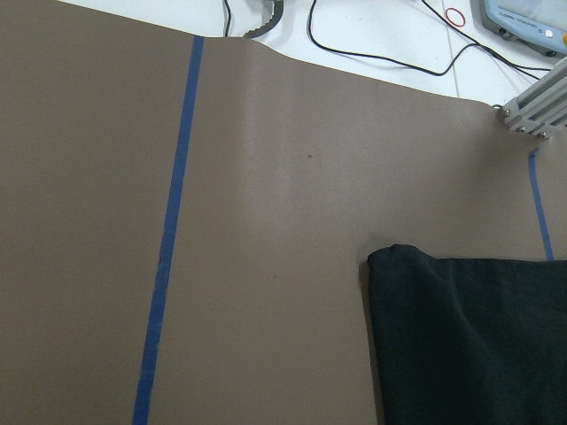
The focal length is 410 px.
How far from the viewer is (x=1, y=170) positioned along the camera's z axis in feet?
1.03

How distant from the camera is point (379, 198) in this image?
16.02 inches

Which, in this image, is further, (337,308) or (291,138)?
(291,138)

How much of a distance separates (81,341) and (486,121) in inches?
18.74

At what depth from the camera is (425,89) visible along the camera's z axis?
0.64m

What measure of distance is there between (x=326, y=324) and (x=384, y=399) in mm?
75

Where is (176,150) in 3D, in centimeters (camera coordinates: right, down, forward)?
(-9.4, -5.7, 36.2)

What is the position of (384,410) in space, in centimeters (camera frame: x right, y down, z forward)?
(8.2, 15.8, 33.3)

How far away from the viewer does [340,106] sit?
0.43m

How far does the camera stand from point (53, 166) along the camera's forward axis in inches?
12.88

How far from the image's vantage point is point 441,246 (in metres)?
0.41

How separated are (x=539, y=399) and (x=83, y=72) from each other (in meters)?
0.50

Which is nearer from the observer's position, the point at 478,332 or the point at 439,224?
the point at 478,332

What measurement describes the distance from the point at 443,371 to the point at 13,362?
326 millimetres

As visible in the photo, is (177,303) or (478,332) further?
(478,332)

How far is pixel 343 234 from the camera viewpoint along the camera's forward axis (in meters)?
0.38

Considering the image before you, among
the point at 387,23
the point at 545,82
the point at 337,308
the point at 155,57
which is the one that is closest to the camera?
the point at 337,308

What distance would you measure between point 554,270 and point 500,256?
0.203 feet

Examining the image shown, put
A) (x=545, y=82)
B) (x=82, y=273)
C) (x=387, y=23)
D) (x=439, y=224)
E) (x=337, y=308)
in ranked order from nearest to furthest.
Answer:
1. (x=82, y=273)
2. (x=337, y=308)
3. (x=439, y=224)
4. (x=545, y=82)
5. (x=387, y=23)

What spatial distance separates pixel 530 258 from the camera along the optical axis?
1.430 ft

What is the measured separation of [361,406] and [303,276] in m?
0.11

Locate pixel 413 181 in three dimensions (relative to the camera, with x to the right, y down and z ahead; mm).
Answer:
(134, -34, 427)

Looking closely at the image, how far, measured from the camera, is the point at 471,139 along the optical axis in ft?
1.55
